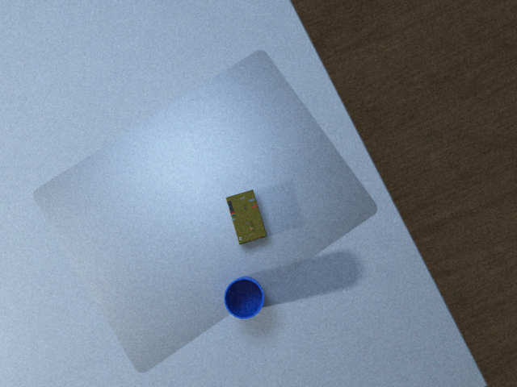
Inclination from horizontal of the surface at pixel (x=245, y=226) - 0 deg
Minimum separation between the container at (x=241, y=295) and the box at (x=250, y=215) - 3.4 centimeters
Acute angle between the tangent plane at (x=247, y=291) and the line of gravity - 90 deg
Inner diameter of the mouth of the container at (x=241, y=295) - 3.5 centimeters
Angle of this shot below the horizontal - 81 deg
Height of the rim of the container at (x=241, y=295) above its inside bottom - 4.5 centimeters
